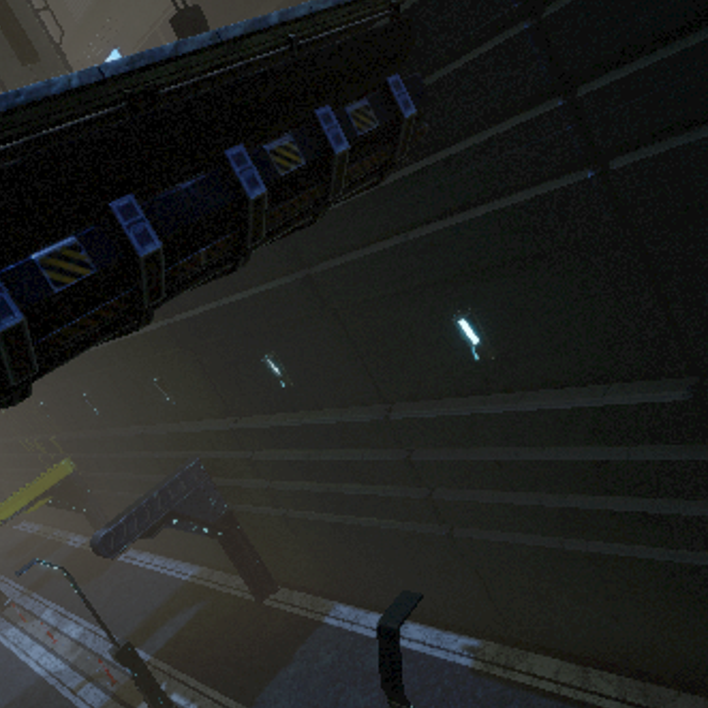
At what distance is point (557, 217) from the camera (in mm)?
8626

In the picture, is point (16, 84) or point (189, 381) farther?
point (16, 84)

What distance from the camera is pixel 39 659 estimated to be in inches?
1007

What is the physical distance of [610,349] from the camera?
9460mm

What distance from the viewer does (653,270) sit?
8.61m

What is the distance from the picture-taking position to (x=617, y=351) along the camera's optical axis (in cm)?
941

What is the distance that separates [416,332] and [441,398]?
5.10 feet

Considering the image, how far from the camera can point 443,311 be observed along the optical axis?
11106 mm

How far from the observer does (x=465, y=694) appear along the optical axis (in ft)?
47.4

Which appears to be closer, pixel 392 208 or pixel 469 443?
pixel 392 208

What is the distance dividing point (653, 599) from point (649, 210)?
7.01 meters

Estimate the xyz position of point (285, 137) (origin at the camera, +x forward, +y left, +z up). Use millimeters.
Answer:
(7226, 733, 2341)

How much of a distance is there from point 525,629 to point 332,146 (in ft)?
37.1

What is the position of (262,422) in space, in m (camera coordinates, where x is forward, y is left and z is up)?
(16.88, 2.24, -1.62)

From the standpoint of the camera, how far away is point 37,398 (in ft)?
95.2

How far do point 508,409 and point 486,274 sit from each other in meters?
2.34

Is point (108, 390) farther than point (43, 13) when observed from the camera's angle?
No

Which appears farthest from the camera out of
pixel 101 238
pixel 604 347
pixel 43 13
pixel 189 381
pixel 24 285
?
pixel 43 13

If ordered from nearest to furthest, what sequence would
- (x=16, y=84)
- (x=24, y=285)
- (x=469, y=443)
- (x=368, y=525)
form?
(x=24, y=285) → (x=469, y=443) → (x=368, y=525) → (x=16, y=84)

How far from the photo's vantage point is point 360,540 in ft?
54.5

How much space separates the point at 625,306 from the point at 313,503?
10367 millimetres

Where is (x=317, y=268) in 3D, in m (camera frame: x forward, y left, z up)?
(12.32, 0.65, 1.58)

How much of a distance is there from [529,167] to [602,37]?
178cm
